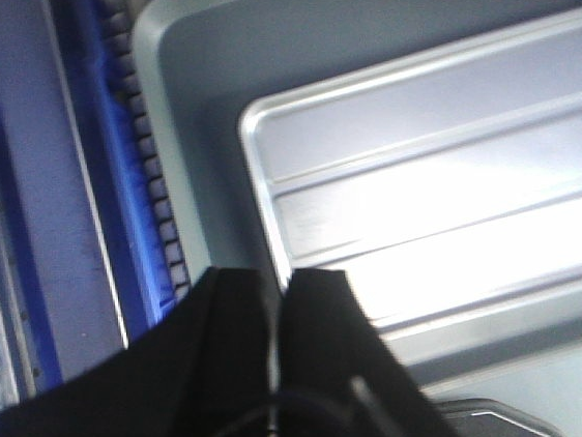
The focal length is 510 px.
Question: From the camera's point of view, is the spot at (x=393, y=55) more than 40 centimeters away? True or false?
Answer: False.

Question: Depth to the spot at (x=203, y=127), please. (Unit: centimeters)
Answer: 28.0 centimeters or so.

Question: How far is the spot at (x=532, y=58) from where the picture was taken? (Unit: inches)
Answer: I'd say 11.3 inches.

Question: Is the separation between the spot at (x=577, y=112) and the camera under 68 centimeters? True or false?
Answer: True.

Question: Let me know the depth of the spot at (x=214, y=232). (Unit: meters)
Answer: Its depth is about 0.262 meters.

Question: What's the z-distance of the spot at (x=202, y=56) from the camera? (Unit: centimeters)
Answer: Estimated at 27.7 centimeters.

